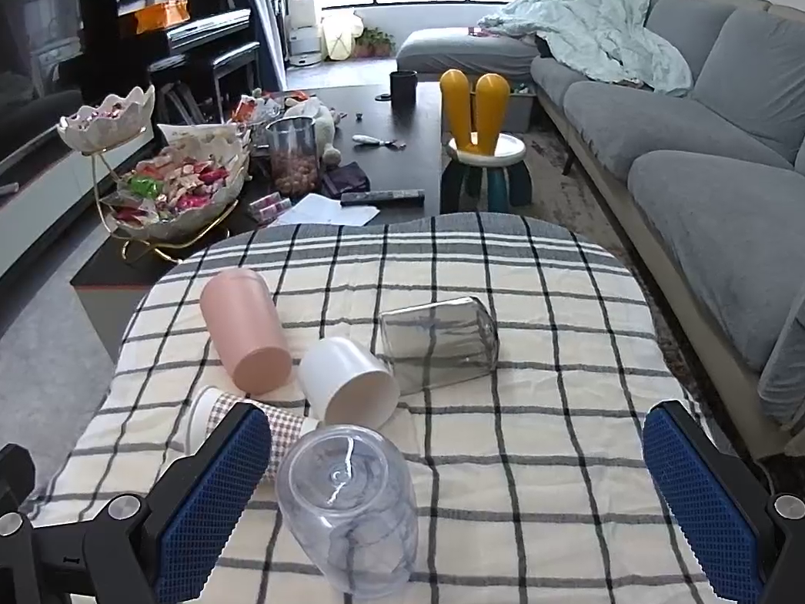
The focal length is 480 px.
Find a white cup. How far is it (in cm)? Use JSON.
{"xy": [349, 385], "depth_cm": 33.2}
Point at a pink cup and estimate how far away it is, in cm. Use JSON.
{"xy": [238, 309], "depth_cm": 39.5}
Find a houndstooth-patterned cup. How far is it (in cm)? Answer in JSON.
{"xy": [212, 403], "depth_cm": 30.4}
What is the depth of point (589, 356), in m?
0.440
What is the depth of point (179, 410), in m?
0.370
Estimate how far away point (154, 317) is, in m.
0.471
